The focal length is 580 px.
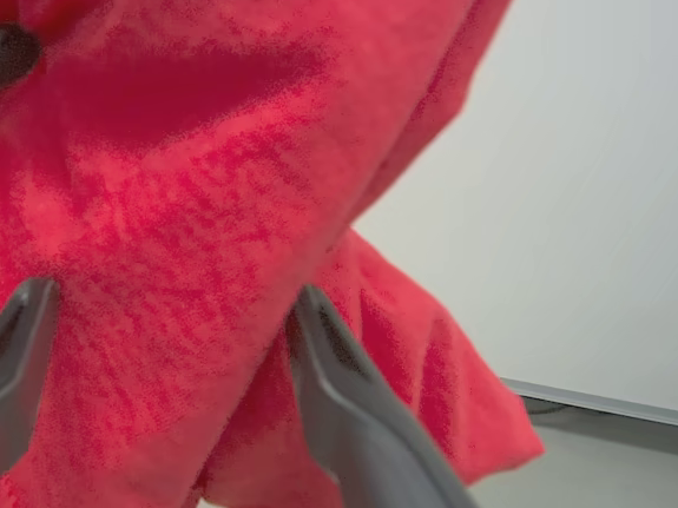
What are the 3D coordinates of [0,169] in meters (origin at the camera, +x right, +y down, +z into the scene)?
(-0.057, -0.015, 0.088)

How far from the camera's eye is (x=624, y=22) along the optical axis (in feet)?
1.864

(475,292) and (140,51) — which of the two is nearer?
(140,51)

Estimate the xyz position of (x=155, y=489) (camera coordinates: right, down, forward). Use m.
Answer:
(-0.028, 0.037, 0.085)

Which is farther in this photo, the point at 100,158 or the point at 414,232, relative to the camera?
the point at 414,232

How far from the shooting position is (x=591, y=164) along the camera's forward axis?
629 millimetres

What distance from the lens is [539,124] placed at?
62.1cm

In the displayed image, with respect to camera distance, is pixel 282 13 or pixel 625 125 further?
pixel 625 125

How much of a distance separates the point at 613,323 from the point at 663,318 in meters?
0.043

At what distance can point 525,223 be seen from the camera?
26.34 inches

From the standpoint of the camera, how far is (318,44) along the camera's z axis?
0.075m

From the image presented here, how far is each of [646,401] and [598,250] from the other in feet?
0.650

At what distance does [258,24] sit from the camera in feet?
0.246

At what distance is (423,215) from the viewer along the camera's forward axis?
68.8cm

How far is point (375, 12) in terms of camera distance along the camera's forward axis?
2.95 inches

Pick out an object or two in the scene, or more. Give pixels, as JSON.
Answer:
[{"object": "garment", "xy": [180, 142]}]

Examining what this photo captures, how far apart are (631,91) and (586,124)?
0.043 meters

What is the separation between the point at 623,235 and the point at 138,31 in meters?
0.652
